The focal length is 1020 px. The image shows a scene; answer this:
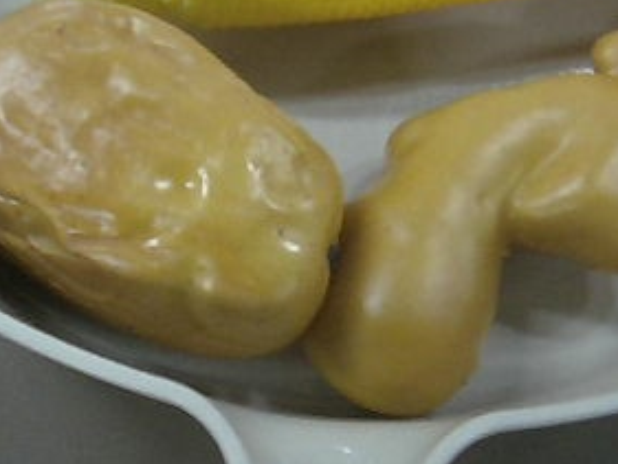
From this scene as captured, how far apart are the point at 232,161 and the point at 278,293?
2.5 cm

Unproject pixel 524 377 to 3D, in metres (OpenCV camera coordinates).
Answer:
(0.046, 0.031, 0.222)

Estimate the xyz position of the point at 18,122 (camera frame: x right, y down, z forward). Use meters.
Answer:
(-0.053, -0.020, 0.185)

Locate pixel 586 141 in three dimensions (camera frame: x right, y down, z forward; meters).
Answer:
(0.055, -0.018, 0.212)

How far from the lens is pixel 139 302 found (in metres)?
0.183

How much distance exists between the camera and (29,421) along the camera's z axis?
0.214 m

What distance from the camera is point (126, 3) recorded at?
213 mm

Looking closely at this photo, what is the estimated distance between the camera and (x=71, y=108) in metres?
0.186

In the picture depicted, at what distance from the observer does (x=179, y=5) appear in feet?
0.707

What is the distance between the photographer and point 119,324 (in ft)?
0.631

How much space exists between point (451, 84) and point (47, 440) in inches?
4.79

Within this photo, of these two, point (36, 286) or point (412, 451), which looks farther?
point (36, 286)

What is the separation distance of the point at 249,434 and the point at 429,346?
0.144 feet

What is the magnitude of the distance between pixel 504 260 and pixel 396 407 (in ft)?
0.158

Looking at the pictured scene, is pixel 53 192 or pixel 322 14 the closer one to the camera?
pixel 53 192

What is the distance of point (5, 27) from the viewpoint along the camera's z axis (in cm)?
19.3

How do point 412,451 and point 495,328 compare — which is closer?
point 412,451

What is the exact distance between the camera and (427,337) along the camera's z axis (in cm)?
19.6

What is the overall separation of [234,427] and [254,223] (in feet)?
0.121

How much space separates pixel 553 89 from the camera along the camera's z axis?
0.218m

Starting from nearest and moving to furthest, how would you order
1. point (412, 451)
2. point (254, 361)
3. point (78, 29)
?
point (412, 451), point (78, 29), point (254, 361)

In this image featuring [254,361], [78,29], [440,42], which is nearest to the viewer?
[78,29]

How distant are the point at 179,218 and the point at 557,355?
0.093 meters
